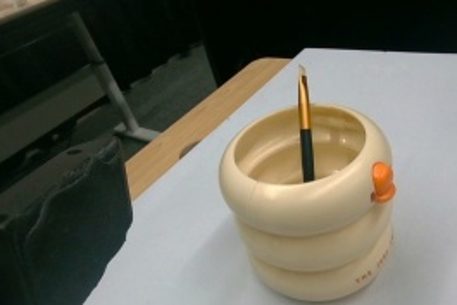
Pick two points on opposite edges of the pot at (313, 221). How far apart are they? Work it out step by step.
Physical size ≈ 12.4 cm
Edge pixels: (242, 129), (383, 263)
Size in pixels = √((383 - 242)² + (263 - 129)²) = 195 px
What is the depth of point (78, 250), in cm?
7.1
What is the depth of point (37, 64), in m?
1.533
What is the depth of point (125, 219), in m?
0.086
